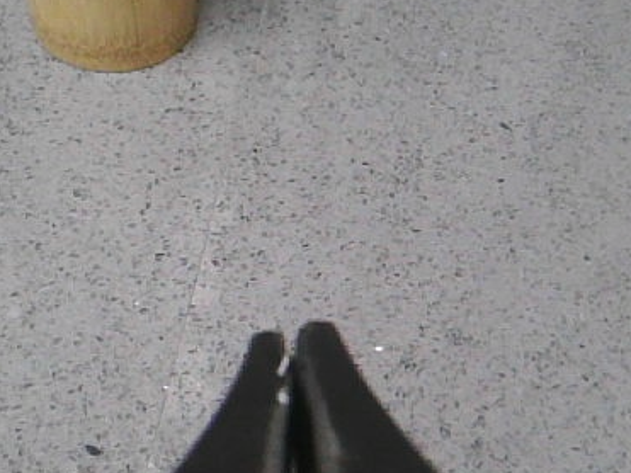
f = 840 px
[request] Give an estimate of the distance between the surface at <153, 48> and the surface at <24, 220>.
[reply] 10.2 centimetres
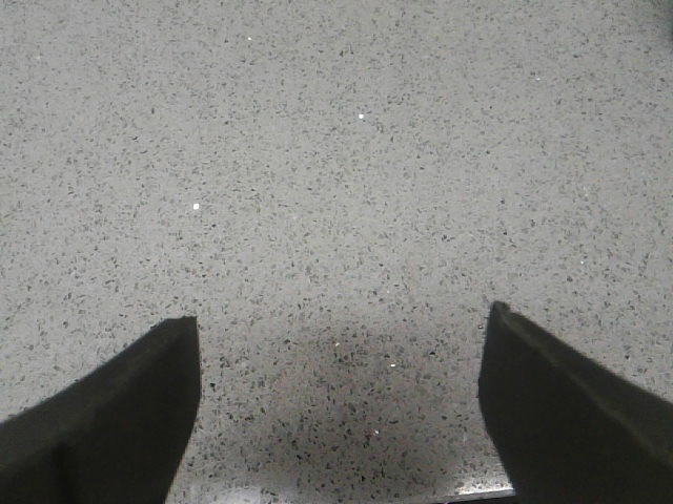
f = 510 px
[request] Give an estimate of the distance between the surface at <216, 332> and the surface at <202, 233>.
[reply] 5.8 centimetres
